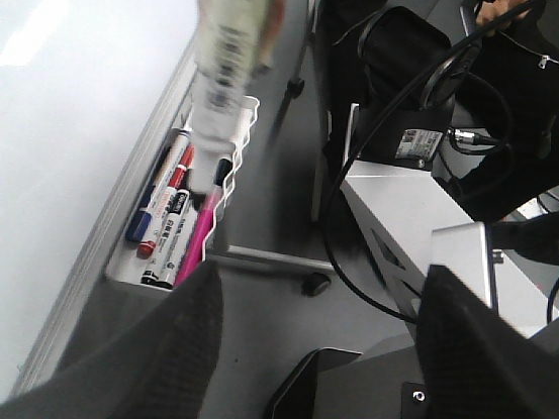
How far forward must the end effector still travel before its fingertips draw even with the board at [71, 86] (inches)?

10.0 inches

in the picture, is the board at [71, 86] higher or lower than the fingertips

higher

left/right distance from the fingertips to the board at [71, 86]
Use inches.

left 6.8 inches

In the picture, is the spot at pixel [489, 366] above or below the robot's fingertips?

below

